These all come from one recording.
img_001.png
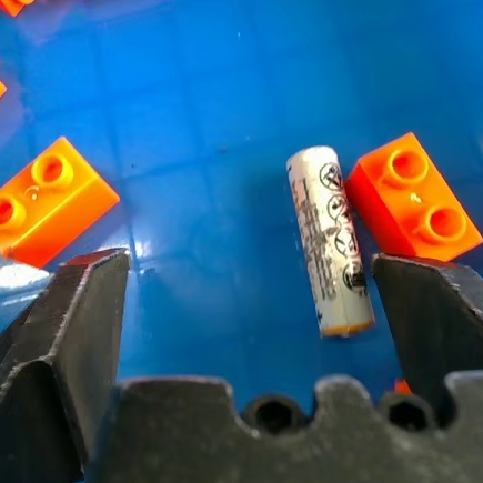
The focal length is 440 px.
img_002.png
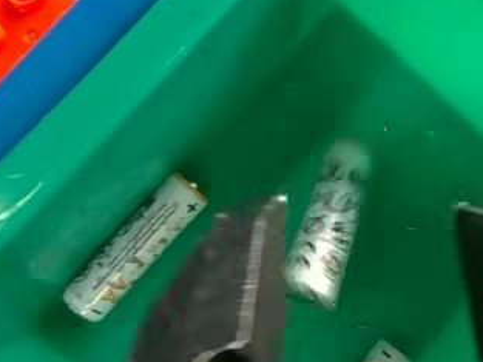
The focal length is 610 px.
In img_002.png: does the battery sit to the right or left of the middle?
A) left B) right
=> A)
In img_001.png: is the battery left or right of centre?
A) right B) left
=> A)
